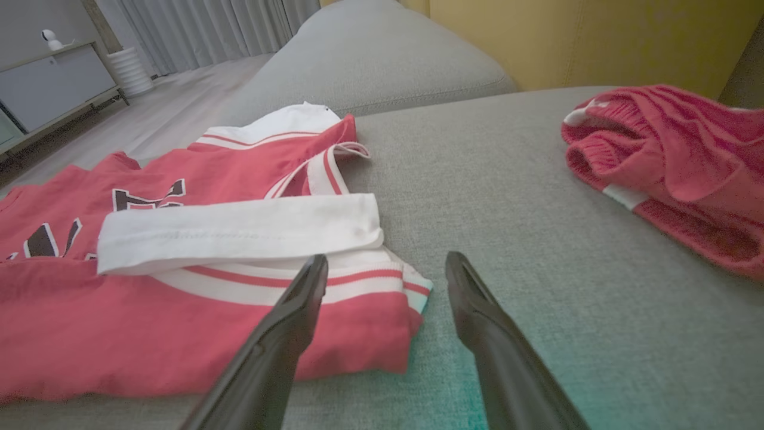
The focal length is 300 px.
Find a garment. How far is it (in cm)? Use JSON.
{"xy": [667, 148], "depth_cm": 12.9}
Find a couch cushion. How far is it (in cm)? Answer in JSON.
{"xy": [372, 60], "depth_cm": 54.8}
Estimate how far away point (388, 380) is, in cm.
11.1
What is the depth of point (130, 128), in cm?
177.9
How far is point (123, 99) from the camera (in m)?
2.457
